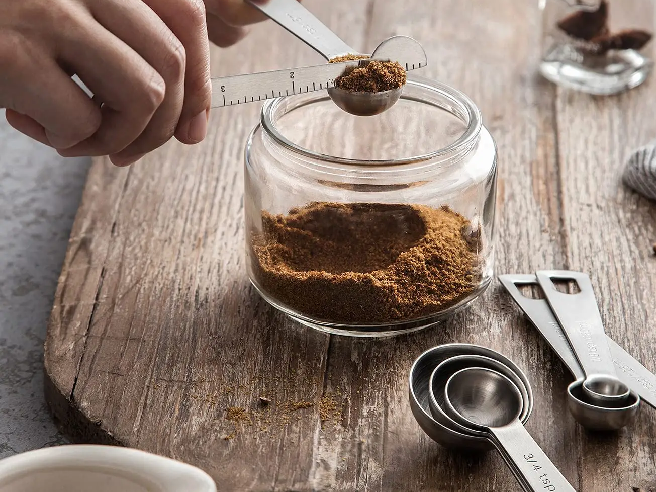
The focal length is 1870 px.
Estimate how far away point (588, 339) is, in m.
0.64
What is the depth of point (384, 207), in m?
0.65
